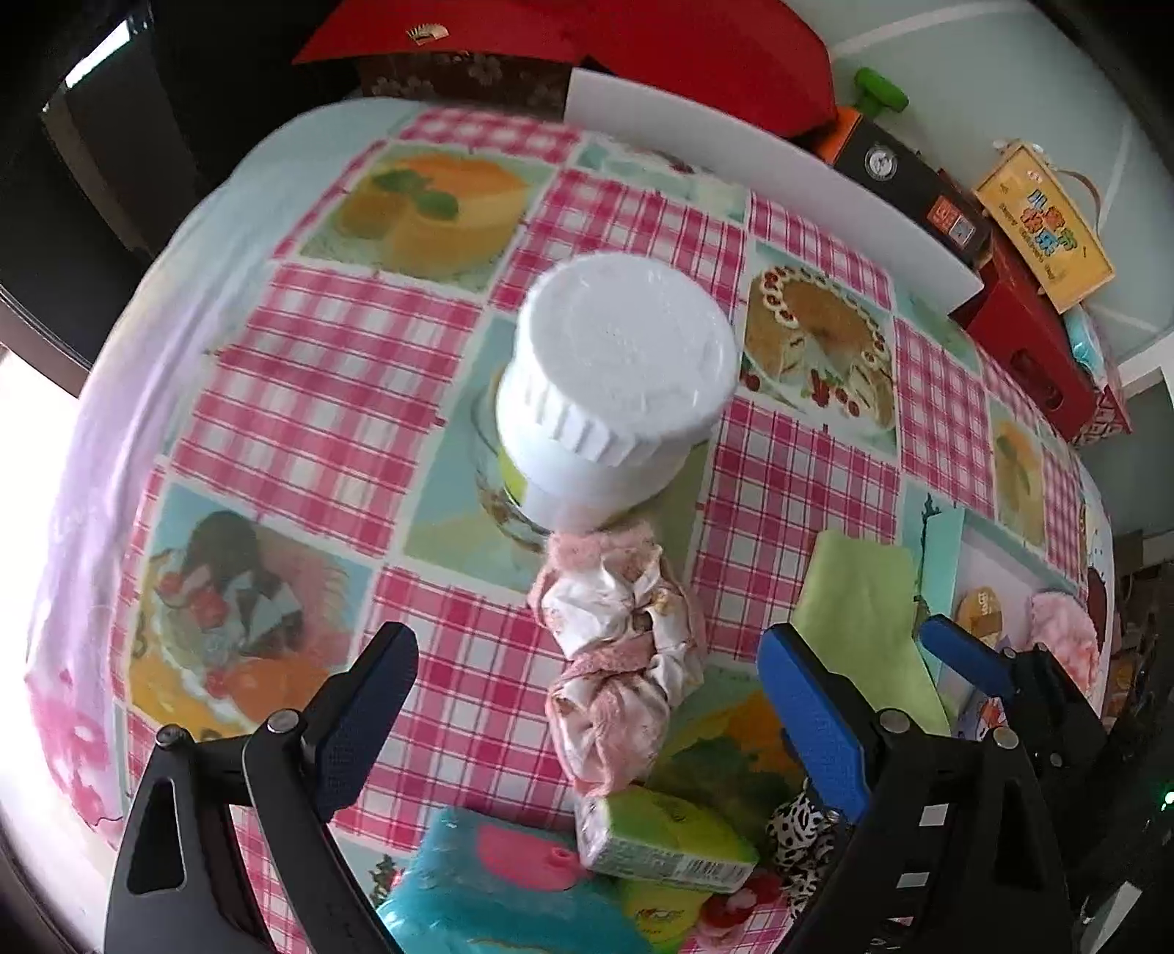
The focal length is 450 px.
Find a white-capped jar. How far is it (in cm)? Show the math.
Location: (613, 382)
Endpoints: (514, 347), (695, 445)
Size in pixels = sqrt((695 - 514)^2 + (445 - 347)^2) = 206 px
True size: about 4.3 cm
Distance from the camera = focal length * true size / size in pixels = 450 * 4.3 / 206 = 9.4 cm
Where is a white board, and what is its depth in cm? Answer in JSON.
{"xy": [763, 169], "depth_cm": 26.0}
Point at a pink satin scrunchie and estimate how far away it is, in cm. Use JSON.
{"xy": [621, 660], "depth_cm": 15.1}
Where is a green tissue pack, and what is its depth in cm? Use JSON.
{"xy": [660, 843], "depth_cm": 11.6}
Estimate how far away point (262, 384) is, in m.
0.164
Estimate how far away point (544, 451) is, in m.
0.110
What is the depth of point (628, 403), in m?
0.087
